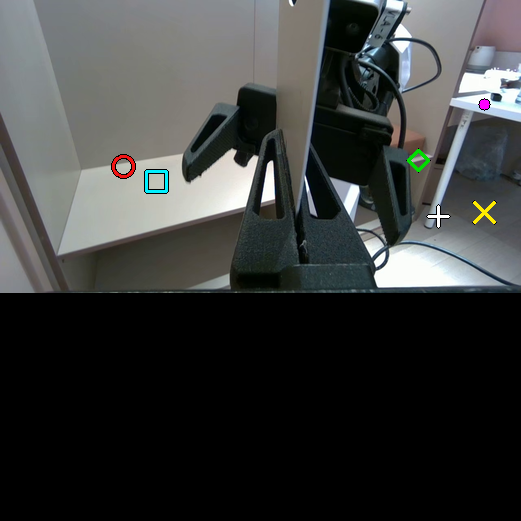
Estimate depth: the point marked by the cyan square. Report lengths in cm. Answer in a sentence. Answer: From where the picture was taken, the point marked by the cyan square is about 94.7 centimeters away.
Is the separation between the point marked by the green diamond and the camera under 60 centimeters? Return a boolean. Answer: false
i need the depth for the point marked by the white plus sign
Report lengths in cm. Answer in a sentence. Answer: From the lens, the point marked by the white plus sign is about 143.8 centimeters away.
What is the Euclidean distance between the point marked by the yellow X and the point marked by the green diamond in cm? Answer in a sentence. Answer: The point marked by the yellow X and the point marked by the green diamond are 70.4 centimeters apart.
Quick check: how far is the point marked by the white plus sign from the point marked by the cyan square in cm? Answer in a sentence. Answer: The real-world distance between the point marked by the white plus sign and the point marked by the cyan square is approximately 145.4 centimeters.
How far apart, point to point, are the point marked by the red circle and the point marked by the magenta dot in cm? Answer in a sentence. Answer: Taking depth into account, the point marked by the red circle and the point marked by the magenta dot are 150.4 centimeters apart.
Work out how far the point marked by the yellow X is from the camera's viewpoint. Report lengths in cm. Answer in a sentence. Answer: The point marked by the yellow X is at a depth of 151.5 centimeters.
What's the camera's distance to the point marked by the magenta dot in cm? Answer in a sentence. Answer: The range from the camera to the point marked by the magenta dot is 111.1 centimeters.
